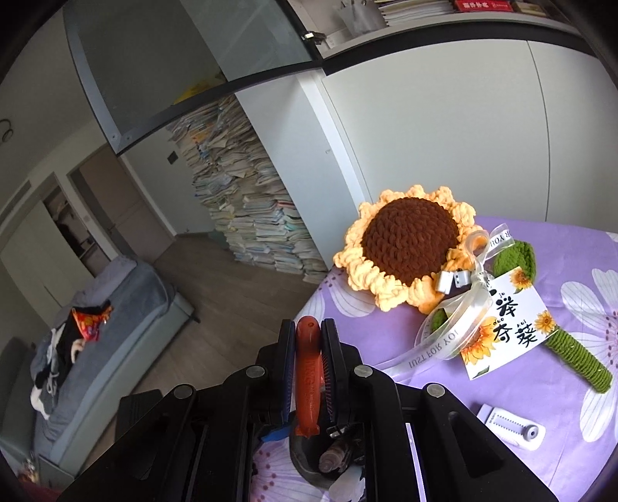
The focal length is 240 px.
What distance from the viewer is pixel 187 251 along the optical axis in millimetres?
2592

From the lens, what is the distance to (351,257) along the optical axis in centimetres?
31.3

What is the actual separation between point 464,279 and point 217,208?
55.82 inches

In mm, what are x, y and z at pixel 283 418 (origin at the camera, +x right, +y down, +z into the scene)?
(-8, 54, 71)

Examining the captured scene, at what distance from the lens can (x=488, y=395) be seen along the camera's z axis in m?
0.149

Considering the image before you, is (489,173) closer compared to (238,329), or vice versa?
(489,173)

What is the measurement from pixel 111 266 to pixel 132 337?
3.486 ft

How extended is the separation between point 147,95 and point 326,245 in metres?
0.730

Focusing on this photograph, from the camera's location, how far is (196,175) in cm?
122.2

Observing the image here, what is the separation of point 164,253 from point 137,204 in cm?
94.1

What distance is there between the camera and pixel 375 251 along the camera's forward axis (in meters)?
0.290

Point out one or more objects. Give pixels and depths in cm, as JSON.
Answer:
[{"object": "crocheted sunflower", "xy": [409, 247], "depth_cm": 25.6}]

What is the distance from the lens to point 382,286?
0.267 metres

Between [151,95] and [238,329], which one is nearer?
[151,95]

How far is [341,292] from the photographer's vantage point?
34.6cm

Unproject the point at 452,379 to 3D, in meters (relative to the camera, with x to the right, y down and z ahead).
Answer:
(0.143, 0.114, 0.182)

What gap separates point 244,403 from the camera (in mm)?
65

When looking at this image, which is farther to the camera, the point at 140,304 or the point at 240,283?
the point at 240,283
